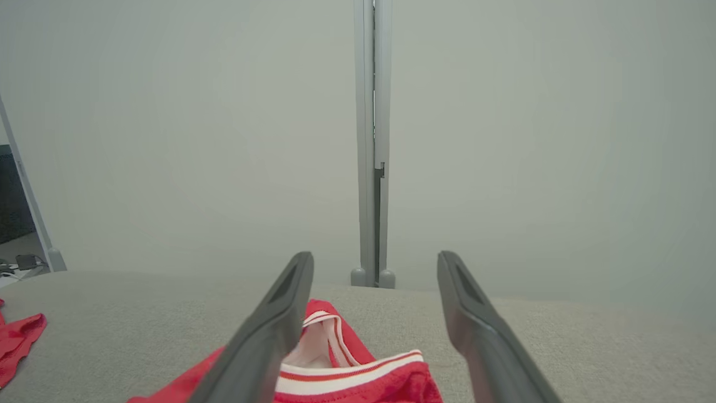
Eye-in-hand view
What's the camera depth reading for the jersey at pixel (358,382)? approximately 177 mm
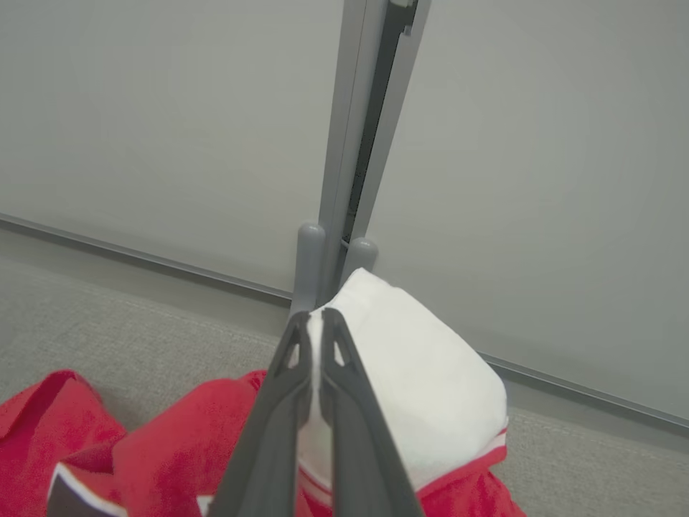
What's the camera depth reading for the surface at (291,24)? approximately 323 mm
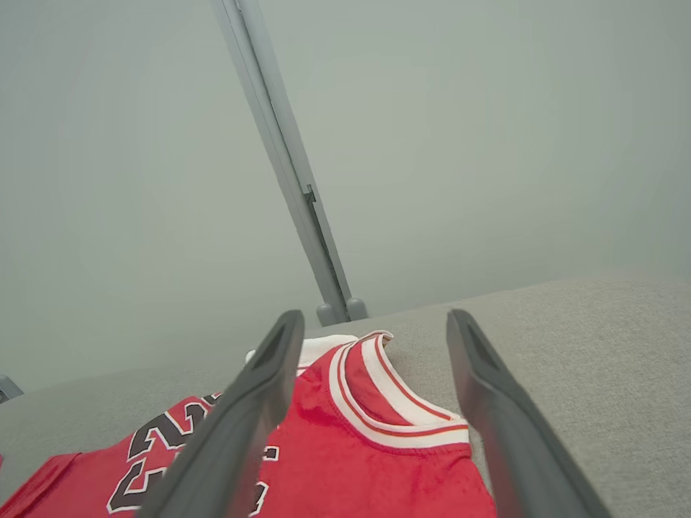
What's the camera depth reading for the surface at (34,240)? approximately 801 mm
